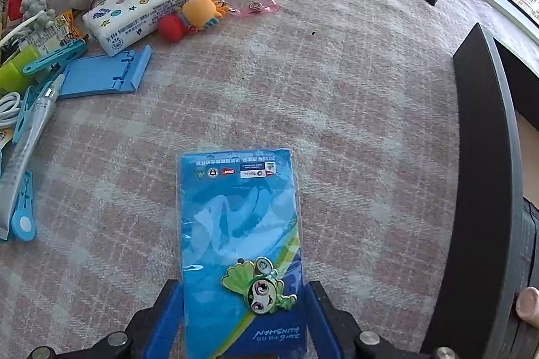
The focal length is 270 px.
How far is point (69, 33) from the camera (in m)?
0.155
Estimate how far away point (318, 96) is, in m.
0.144
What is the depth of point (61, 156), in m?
0.145
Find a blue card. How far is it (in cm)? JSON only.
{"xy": [242, 238], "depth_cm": 12.0}
